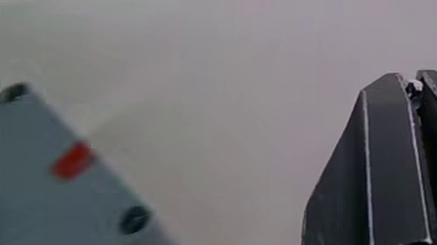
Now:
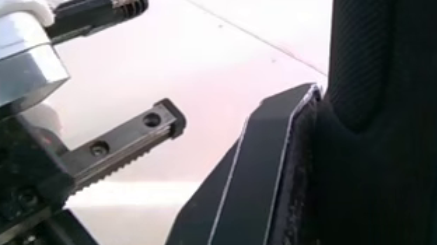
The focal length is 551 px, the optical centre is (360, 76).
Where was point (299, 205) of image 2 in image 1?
on the gripper
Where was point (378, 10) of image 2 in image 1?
out of view
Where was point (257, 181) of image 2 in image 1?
on the gripper
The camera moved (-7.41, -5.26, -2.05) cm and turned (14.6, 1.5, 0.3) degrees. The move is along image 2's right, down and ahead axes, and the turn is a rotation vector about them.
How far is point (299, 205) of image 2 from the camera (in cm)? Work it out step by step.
Same point in image 1: it moves with the camera, so can't triangulate
Estimated depth ≈ 7.2 cm
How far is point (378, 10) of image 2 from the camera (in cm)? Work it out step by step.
Same point in image 1: out of view, so can't triangulate
Estimated depth ≈ 6.3 cm
